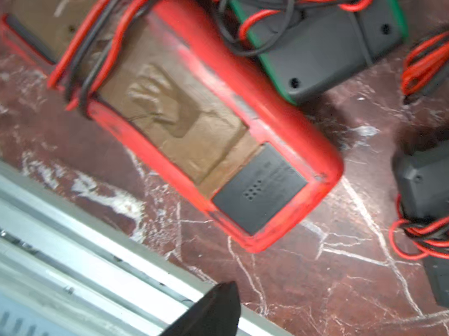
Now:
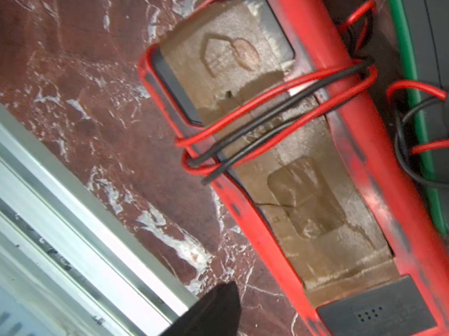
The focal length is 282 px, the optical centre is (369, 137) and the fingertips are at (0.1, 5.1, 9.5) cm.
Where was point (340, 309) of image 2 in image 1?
[229, 193]
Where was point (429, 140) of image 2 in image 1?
[246, 20]
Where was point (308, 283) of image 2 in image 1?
[196, 178]
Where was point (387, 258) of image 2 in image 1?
[244, 131]
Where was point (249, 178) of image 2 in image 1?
[115, 98]
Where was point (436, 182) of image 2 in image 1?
[257, 50]
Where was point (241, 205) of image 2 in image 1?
[118, 125]
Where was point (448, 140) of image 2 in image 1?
[257, 13]
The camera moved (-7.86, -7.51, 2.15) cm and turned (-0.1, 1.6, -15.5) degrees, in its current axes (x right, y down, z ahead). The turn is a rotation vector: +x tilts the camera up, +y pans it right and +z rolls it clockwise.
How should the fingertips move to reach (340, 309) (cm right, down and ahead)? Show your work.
In image 1: (229, 193)
Lens distortion: small
Without the rotation = (229, 193) rotated by (0.1, -1.6, 15.5) degrees = (209, 152)
Shift in y = 152 - 309 = -157 px
Pixels from centre = 152 - 137 = 15 px
Depth = (focal length × move down - pixels from centre × move ahead) / shift = (282 × (-7.51) - 15 × 2.15) / (-157) = (-2117.82 - 32.25) / (-157) = -2150.07 / (-157) = 13.7 cm
Right of the camera ≈ -1.4 cm
Down from the camera ≈ 7.8 cm
Offset = (right, down, depth) - fingertips = (-1.4, 7.8, 13.7) - (0.1, 5.1, 9.5) = (-1.5, 2.7, 4.2) cm
If I closed now, would that point be between the fingertips? no
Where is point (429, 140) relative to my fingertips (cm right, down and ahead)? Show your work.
In image 1: (246, 20)
Lens distortion: small
Without the rotation = (246, 20) rotated by (0.1, -1.6, 15.5) degrees = (273, -12)
Shift in x = 273 - 429 = -156 px
Pixels from centre = 273 - 369 = -96 px
Depth = (focal length × move right - pixels from centre × move ahead) / shift = (282 × (-7.86) - (-96) × 2.15) / (-156) = (-2216.52 - (-206.4)) / (-156) = -2010.12 / (-156) = 12.9 cm
Right of the camera = (x - centre x) × depth / focal length = (429 - 369) × 12.9 / 282 = 2.7 cm
Down from the camera = (y - centre y) × depth / focal length = (140 - 137) × 12.9 / 282 = 0.1 cm
Offset = (right, down, depth) - fingertips = (2.7, 0.1, 12.9) - (0.1, 5.1, 9.5) = (2.6, -5.0, 3.4) cm
If I closed now, would that point be between the fingertips? no
